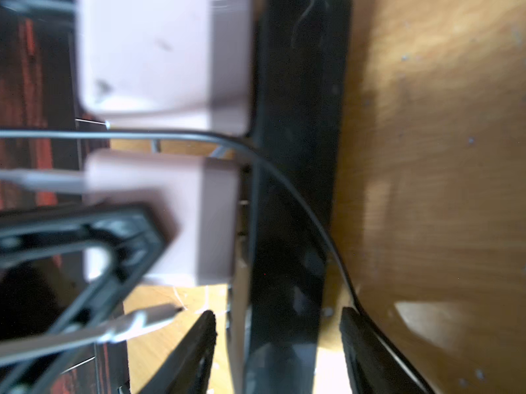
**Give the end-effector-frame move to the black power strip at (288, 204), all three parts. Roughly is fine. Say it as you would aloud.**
zero centimetres to the right, four centimetres up and two centimetres forward

